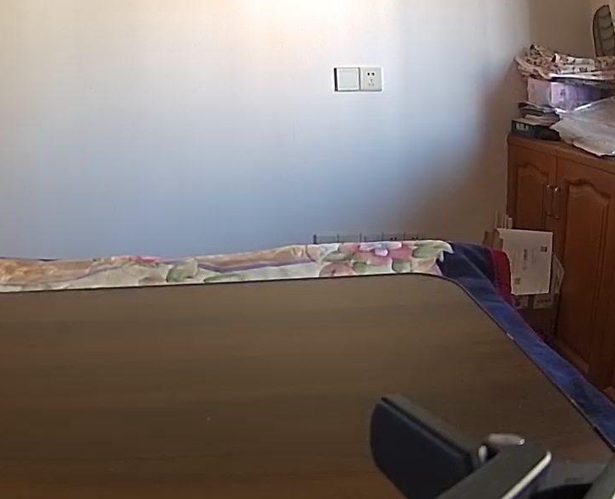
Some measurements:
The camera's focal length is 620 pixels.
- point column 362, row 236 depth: 223.8 cm
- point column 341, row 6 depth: 203.2 cm
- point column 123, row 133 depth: 204.9 cm
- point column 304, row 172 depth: 215.7 cm
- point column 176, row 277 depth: 134.9 cm
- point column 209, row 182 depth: 212.7 cm
